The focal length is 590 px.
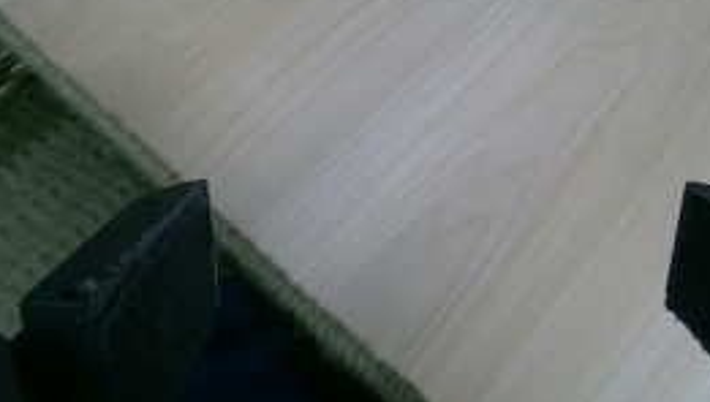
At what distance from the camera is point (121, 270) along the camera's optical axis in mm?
71

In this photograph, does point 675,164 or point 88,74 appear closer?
point 675,164

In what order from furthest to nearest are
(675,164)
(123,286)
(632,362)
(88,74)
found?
(88,74) → (675,164) → (632,362) → (123,286)

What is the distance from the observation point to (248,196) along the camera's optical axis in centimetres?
29.7

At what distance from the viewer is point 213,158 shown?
30.6cm

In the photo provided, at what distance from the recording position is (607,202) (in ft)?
0.919

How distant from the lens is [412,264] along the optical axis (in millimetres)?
277

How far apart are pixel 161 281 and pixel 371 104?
0.795 ft

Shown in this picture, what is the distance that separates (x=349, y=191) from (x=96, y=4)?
0.198m

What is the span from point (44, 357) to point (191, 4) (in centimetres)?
31.7

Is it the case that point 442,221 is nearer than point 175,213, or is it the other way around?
point 175,213

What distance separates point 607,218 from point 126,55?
0.273 metres

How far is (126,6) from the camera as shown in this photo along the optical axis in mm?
351

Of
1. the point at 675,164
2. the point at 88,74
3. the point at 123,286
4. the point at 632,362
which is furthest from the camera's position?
the point at 88,74

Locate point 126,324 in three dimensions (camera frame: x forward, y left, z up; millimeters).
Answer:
(70, 26, -14)

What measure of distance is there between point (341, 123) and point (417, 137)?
0.040 metres

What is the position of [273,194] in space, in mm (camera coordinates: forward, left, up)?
(296, 40, 4)

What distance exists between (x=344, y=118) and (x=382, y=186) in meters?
0.044

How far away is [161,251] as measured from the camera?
0.079 metres

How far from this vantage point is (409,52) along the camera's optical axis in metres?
0.321

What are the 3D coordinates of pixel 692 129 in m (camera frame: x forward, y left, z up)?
(0.292, -0.174, 0.037)

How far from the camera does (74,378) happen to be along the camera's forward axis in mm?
66

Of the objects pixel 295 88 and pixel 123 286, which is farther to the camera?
pixel 295 88
